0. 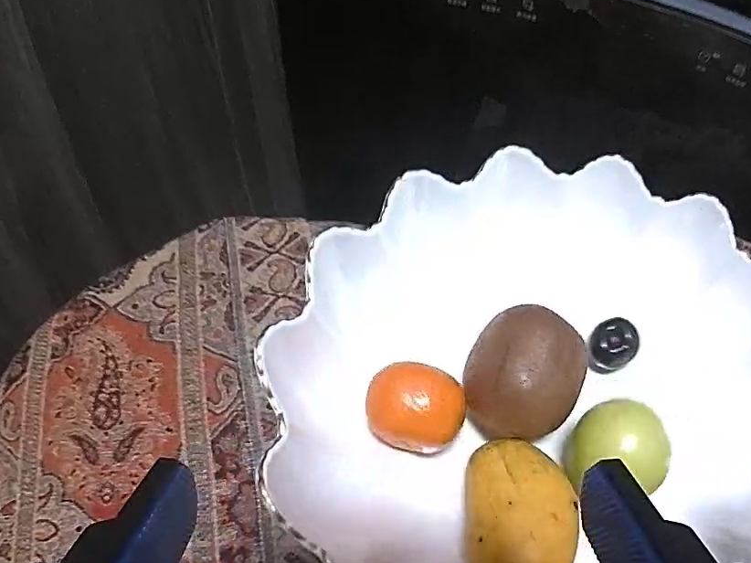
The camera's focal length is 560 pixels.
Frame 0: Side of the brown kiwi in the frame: right.
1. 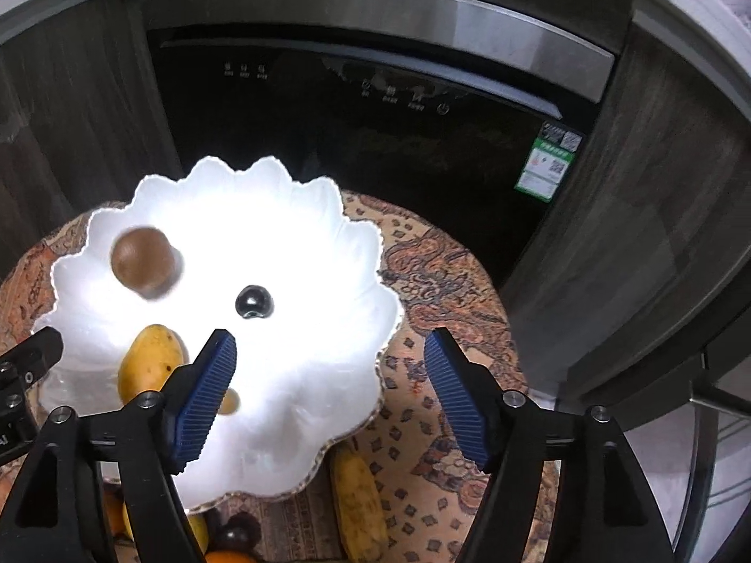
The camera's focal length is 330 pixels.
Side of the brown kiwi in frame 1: left.
